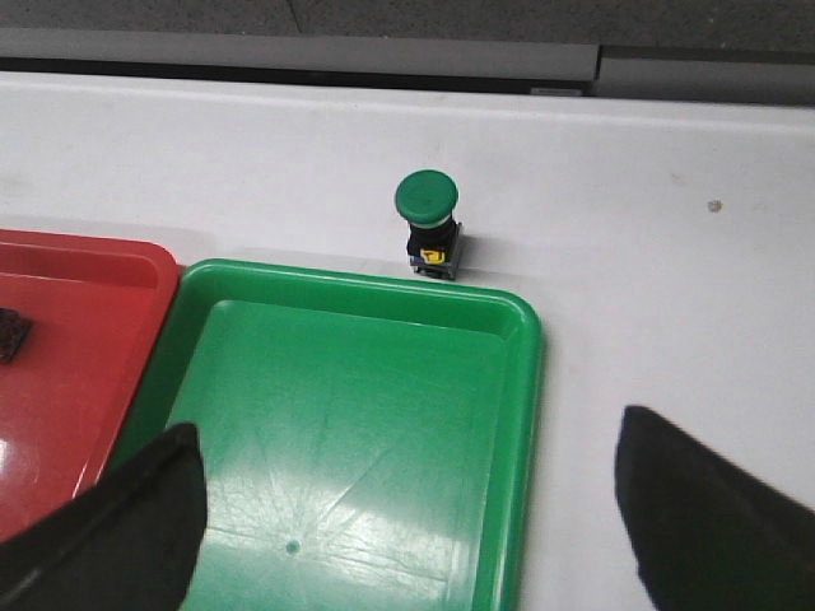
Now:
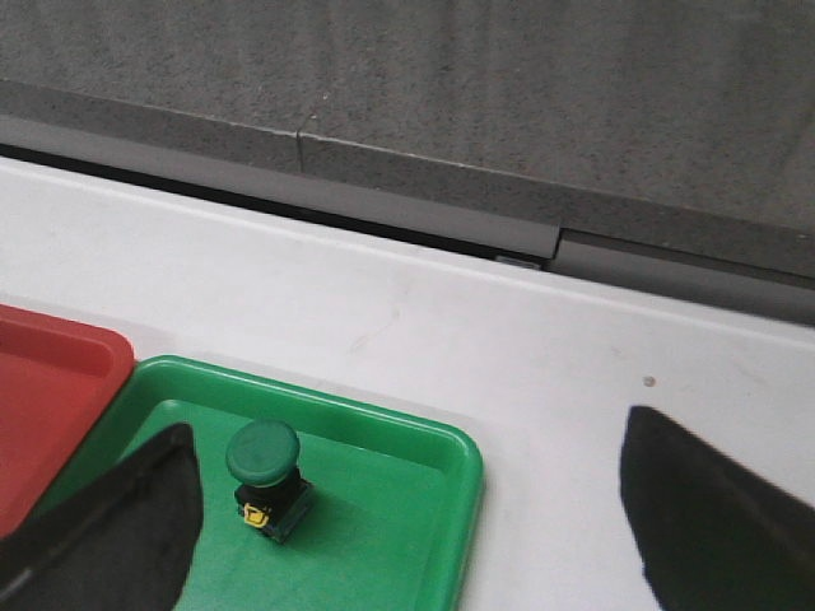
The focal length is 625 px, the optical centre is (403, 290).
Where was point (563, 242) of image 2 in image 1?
[604, 61]
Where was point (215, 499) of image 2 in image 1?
[286, 392]
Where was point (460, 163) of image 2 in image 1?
out of view
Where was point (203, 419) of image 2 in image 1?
[257, 315]
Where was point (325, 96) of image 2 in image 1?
out of view
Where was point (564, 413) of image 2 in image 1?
[622, 255]
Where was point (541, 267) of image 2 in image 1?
[583, 93]
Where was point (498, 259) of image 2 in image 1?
[533, 92]
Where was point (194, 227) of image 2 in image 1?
[204, 114]
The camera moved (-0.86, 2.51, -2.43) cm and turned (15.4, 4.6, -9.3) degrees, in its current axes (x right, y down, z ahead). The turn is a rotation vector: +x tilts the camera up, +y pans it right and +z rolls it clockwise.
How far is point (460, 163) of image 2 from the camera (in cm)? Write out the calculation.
Match in image 1: out of view, so can't triangulate
Estimated depth ≈ 48.7 cm
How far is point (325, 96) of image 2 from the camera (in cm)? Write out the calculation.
Match in image 1: out of view, so can't triangulate
Estimated depth ≈ 55.0 cm
